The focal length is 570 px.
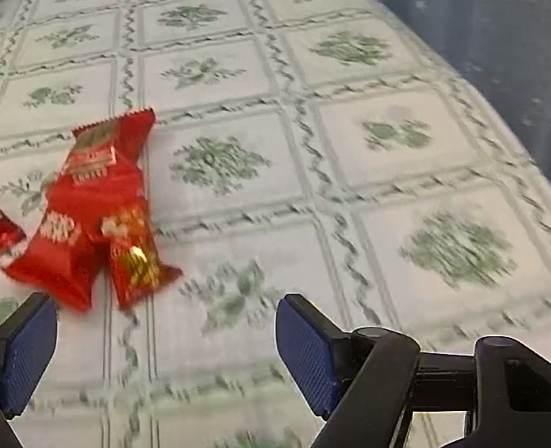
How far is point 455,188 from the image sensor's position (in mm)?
282

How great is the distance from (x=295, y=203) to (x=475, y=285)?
0.10 meters

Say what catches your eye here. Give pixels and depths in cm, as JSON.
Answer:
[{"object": "desk", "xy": [360, 128], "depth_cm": 31.7}]

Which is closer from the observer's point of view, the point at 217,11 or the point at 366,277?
the point at 366,277

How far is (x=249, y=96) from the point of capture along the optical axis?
13.37 inches

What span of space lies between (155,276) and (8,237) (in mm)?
86

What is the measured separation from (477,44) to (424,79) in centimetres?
51.1

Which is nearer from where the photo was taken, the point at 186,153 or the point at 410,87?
the point at 186,153

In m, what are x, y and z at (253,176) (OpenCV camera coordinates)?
(-0.011, -0.024, 0.296)

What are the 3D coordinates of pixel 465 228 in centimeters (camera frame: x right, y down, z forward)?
(9.1, 0.4, 26.4)

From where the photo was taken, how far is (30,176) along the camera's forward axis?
11.92 inches

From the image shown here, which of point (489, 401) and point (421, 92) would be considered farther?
point (421, 92)

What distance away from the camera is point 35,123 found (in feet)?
1.09

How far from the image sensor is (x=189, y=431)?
0.20 metres

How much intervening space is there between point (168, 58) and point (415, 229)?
21.0 centimetres

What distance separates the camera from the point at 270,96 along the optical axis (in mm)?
339

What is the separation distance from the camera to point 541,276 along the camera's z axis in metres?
0.24

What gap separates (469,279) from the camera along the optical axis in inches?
9.60
